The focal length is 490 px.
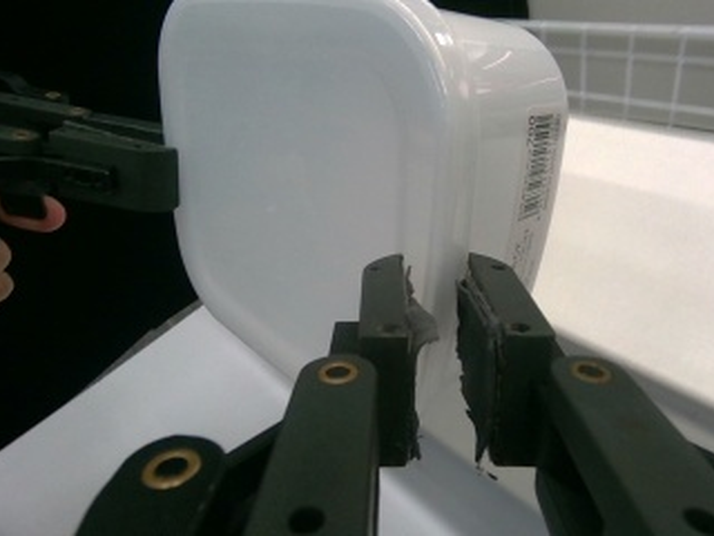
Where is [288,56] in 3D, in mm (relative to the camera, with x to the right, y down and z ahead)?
(-18, -58, 135)

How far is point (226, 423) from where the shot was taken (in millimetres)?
443

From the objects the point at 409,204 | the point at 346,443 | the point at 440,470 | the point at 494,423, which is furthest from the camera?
the point at 440,470

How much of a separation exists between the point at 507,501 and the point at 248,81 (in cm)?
30.9

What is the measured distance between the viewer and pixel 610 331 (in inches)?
6.58

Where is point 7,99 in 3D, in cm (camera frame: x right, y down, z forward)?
(-13.5, -6.6, 19.7)

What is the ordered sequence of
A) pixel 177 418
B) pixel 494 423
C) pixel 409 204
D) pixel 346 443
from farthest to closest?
pixel 177 418
pixel 409 204
pixel 494 423
pixel 346 443

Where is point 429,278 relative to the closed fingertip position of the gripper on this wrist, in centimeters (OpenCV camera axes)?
(0.0, -0.4, -0.1)

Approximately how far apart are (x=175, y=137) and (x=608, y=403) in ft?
0.585

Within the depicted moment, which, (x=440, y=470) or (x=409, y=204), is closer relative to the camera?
(x=409, y=204)

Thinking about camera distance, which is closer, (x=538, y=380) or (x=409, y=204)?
(x=538, y=380)

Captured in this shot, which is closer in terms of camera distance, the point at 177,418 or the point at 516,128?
the point at 516,128

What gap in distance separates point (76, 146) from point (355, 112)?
0.106m

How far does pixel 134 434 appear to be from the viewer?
46.4 cm

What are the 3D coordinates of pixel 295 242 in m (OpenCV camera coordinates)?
(-0.021, -0.009, 0.169)

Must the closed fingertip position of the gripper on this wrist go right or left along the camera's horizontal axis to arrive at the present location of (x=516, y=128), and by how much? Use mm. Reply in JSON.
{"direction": "right", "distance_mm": 23}

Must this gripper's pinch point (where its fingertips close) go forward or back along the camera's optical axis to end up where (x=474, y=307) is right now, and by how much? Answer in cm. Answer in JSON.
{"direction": "back", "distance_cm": 2.4}

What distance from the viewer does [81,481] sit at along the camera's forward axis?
442 mm

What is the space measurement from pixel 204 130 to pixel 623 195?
0.612ft

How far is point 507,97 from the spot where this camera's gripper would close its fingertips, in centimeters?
5.1

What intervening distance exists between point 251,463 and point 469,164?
68 mm

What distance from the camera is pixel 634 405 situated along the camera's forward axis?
0.060 meters

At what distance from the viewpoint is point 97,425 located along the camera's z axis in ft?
1.590

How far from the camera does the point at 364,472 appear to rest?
5.1cm

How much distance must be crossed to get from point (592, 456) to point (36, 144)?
18.9 cm

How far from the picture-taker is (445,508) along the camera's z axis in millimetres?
335

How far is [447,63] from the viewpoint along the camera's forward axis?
9.3cm
